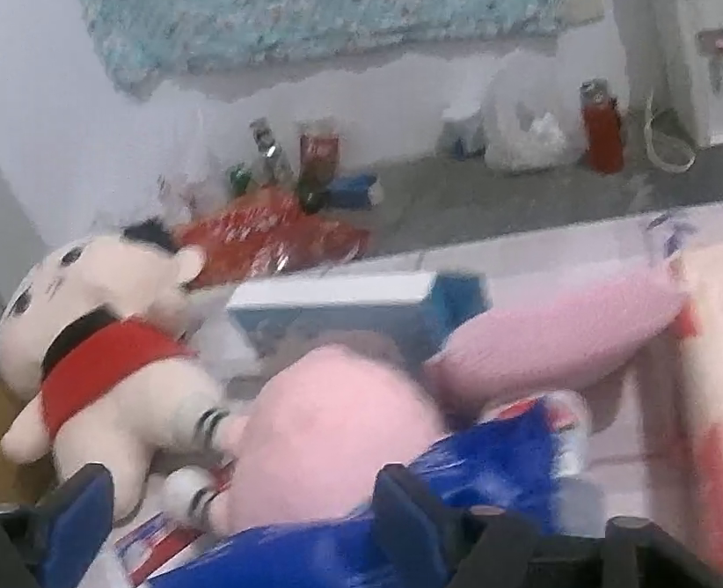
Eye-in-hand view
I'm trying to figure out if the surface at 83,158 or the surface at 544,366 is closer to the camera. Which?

the surface at 544,366

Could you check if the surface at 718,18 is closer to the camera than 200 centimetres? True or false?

true

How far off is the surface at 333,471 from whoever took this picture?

24.4 centimetres

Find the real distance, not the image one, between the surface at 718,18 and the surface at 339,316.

126.8 centimetres

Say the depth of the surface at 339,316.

33.0 centimetres

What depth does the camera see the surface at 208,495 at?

29.5 centimetres

